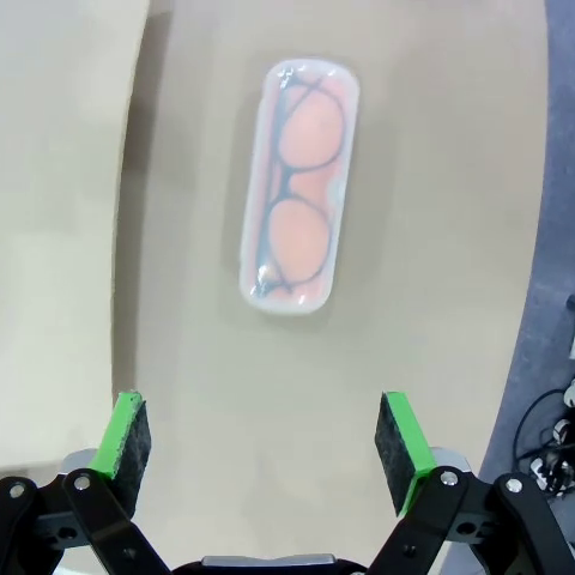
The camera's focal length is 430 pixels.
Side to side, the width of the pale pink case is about 65 mm.
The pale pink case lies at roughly 286 mm from the camera.
